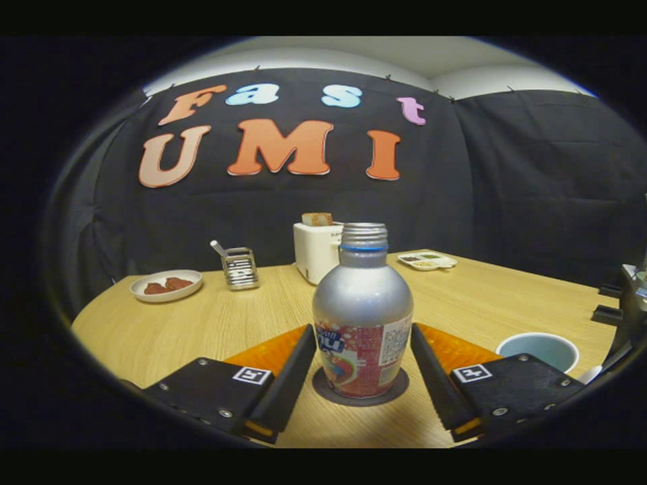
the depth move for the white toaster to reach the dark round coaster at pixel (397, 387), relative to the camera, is closer
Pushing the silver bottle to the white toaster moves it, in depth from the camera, farther
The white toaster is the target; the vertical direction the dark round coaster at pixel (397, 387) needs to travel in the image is up.
